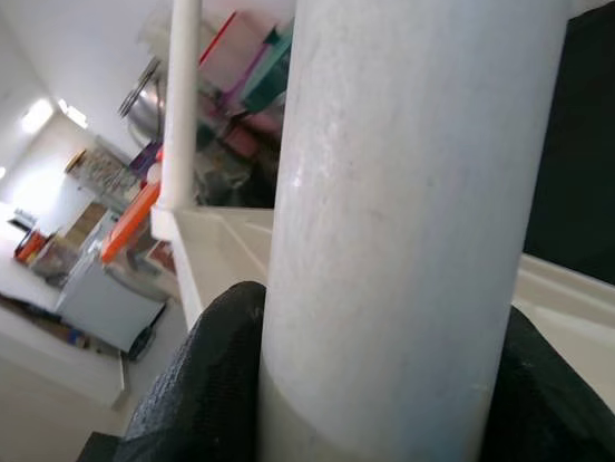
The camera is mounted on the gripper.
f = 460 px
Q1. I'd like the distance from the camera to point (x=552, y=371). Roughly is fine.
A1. Approx. 6 centimeters

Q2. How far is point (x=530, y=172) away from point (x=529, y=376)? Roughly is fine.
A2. Approx. 3 centimeters

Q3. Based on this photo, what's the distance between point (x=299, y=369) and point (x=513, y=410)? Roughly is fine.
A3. Approx. 3 centimeters

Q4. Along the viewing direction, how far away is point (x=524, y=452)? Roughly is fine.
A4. Approx. 6 centimeters

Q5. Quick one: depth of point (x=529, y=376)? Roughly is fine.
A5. Approx. 6 centimeters

